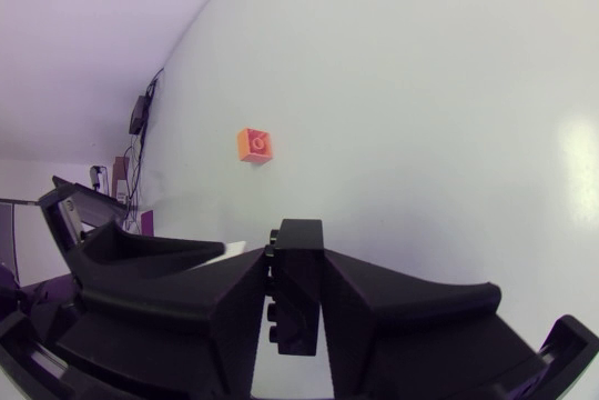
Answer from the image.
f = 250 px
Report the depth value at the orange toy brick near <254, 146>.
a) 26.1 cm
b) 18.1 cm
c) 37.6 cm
a

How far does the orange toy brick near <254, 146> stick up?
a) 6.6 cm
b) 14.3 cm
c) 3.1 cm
c

